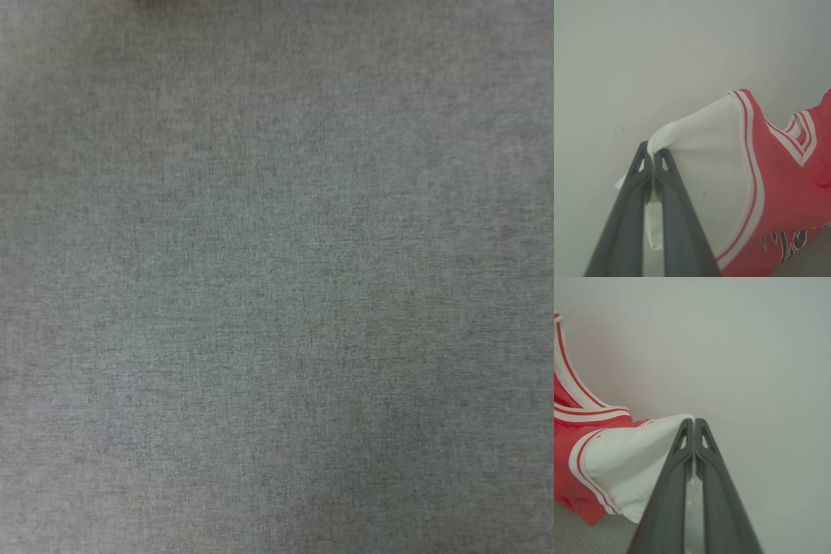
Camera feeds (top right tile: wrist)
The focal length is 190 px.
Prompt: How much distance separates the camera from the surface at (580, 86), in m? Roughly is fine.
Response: 0.26 m

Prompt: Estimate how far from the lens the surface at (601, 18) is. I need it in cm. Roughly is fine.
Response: 24 cm

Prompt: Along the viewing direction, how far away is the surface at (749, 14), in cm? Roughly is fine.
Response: 31 cm

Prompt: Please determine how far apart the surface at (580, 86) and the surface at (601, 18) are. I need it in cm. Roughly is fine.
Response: 10 cm

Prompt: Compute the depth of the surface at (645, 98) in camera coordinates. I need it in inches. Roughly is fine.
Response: 12 in

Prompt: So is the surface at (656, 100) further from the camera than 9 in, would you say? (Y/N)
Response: Y

